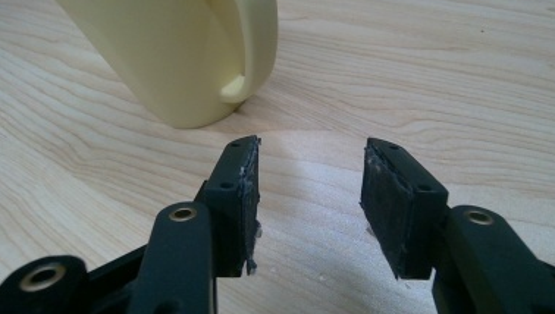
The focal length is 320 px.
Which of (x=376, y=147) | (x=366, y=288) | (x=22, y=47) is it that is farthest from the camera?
(x=22, y=47)

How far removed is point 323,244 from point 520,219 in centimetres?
8.4

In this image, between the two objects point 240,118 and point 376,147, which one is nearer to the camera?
point 376,147

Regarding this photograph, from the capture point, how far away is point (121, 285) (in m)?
0.066

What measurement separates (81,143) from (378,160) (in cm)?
17.9

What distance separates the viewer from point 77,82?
23.0 centimetres

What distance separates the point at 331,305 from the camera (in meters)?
0.123

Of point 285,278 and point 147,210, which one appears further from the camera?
point 147,210

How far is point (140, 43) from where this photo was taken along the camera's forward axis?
0.439ft

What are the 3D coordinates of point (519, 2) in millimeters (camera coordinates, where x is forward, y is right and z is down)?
(218, 171, -110)

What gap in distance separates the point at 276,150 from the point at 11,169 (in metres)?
0.156

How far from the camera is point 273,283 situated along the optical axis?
0.131 metres

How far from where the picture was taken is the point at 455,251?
0.064 meters

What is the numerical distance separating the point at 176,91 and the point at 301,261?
0.101 meters

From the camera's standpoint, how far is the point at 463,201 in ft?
0.458

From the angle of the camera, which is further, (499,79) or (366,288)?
(499,79)

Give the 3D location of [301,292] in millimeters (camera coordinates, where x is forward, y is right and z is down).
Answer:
(128, 10, 54)

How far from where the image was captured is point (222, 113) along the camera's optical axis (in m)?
0.184

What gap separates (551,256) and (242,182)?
0.128 meters

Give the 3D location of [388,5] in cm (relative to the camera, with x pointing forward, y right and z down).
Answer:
(23.6, 8.4, -11.5)

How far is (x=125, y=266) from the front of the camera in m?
0.067

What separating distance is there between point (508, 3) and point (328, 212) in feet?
0.681

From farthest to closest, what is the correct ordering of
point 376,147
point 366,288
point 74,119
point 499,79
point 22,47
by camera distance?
point 22,47
point 74,119
point 499,79
point 366,288
point 376,147
